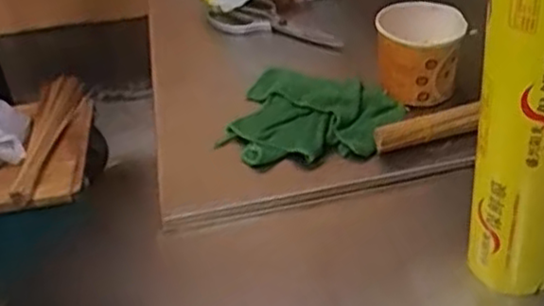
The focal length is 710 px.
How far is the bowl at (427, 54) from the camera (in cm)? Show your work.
Edge pixels: (421, 0), (421, 107)
Physical size ~ 13.0 cm
Size in the image = 107 - 0 = 107 px
Depth = focal length * physical size / size in the image = 710 * 13.0 / 107 = 86.3 cm
